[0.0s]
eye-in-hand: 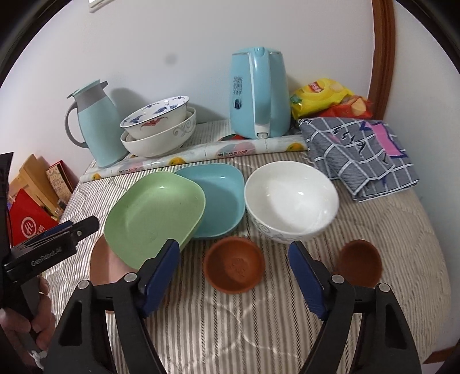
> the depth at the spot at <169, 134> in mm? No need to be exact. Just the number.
319
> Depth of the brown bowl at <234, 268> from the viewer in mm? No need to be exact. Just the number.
213
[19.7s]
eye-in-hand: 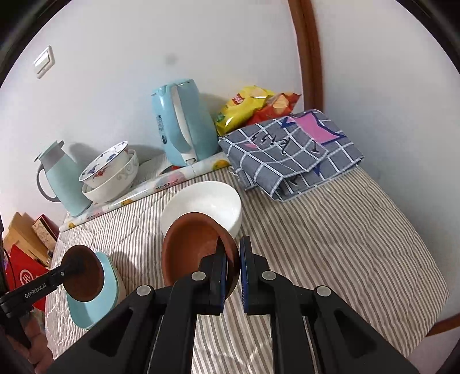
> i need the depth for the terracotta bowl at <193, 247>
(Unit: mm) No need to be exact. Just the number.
129
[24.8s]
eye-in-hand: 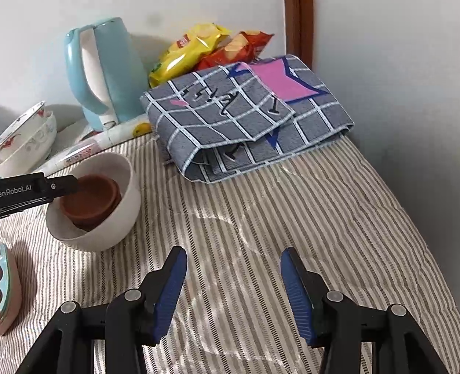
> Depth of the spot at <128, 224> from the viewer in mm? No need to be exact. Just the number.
209
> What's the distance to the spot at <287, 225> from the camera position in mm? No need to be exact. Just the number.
226
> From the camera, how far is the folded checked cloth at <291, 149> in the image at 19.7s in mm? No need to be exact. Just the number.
337
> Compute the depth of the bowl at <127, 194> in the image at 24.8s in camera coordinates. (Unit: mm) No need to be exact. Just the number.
194
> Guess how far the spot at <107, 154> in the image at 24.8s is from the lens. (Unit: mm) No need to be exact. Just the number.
243
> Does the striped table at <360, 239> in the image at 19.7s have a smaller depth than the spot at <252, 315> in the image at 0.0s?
nope
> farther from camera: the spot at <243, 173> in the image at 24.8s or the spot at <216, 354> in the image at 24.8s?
spot at <243, 173> in the image at 24.8s
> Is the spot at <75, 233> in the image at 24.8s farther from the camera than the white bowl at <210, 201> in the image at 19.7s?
nope
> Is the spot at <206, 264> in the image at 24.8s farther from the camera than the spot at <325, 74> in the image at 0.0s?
nope
